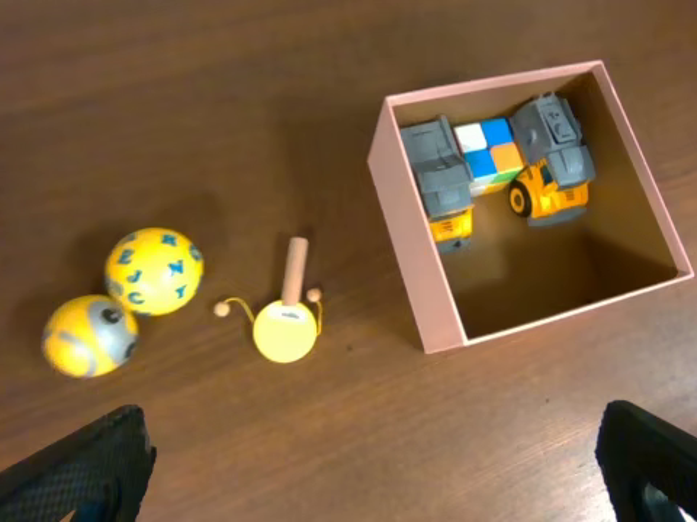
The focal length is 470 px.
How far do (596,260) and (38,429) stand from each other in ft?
1.58

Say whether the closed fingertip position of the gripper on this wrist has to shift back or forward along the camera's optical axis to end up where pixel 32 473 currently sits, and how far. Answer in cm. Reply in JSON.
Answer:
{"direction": "back", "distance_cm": 2.6}

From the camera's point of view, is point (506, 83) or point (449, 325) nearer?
point (449, 325)

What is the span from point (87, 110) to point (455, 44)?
1.170ft

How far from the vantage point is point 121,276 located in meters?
0.34

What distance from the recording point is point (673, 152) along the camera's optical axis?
1.541 ft

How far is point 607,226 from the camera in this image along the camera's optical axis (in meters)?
0.40

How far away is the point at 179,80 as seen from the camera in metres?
0.45

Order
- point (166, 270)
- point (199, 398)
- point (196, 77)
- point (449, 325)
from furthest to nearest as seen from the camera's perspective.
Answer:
1. point (196, 77)
2. point (199, 398)
3. point (166, 270)
4. point (449, 325)

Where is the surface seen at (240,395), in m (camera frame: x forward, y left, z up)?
(0.379, 0.085, -0.106)

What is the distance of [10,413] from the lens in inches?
14.31

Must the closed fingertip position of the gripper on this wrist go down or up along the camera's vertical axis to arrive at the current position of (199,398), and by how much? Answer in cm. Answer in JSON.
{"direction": "down", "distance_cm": 7.3}

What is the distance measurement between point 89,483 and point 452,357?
1.147ft

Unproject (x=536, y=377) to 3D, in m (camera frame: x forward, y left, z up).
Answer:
(0.401, -0.164, -0.102)

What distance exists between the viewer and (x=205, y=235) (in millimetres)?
410

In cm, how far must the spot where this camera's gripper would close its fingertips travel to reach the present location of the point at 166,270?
27.9

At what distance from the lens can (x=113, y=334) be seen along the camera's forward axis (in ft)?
1.11

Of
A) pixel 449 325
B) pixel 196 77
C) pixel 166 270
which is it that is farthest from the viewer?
pixel 196 77

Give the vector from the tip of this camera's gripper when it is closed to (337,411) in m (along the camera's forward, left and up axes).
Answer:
(0.286, 0.013, -0.087)

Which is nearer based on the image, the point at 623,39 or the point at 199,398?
the point at 199,398

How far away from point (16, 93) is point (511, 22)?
19.01 inches

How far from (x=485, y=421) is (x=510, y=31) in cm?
39.9

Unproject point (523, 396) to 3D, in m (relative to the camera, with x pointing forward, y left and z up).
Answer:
(0.395, -0.151, -0.117)

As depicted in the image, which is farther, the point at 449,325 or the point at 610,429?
the point at 449,325

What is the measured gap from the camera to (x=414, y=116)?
37.5cm

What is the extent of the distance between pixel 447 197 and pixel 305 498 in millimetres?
256

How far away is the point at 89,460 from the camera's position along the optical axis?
78 mm
